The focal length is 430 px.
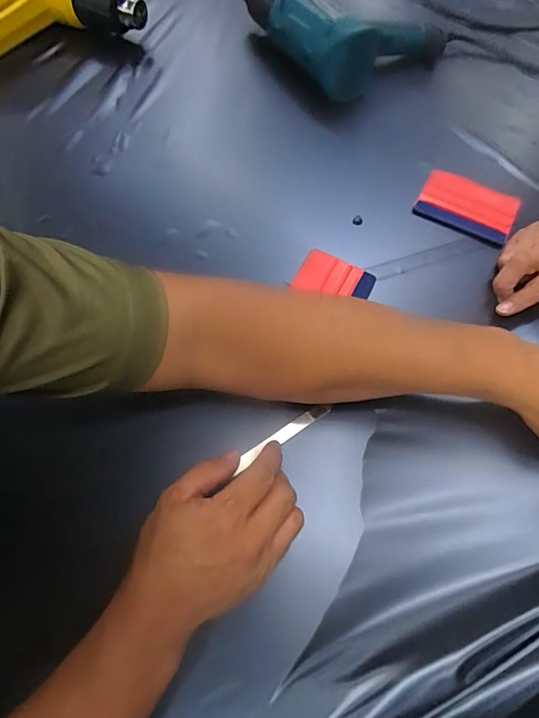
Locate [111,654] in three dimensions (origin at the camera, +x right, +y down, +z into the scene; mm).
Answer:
(-93, 173, 246)

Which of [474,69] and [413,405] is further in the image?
[474,69]

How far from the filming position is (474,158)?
0.506 meters

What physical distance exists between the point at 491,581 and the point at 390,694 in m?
0.102

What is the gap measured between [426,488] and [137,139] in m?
0.548

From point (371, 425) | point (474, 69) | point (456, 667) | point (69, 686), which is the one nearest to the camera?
point (69, 686)

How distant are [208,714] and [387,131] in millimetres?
596

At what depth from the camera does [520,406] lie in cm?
29.8

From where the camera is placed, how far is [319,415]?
0.361m

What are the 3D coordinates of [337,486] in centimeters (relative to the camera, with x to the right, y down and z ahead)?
(5.4, 10.2, 34.3)

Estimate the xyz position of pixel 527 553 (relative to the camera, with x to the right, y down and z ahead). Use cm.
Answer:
(18.0, 13.7, 30.4)

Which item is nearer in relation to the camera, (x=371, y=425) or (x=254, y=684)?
(x=254, y=684)

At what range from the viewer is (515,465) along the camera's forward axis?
13.09 inches

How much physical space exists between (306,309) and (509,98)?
1.678 ft

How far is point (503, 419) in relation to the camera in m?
0.349

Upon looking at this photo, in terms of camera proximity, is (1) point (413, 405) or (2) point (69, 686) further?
(1) point (413, 405)

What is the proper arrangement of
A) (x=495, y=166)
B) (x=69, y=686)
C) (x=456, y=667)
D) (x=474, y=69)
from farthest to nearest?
(x=474, y=69) > (x=495, y=166) > (x=456, y=667) > (x=69, y=686)

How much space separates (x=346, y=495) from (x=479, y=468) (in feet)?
0.340

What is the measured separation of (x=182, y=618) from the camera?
26.2cm

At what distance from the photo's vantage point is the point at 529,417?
30.3 centimetres

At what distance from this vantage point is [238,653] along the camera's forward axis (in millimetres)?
293

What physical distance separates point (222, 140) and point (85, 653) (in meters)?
0.582

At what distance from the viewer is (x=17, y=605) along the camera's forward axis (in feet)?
1.144
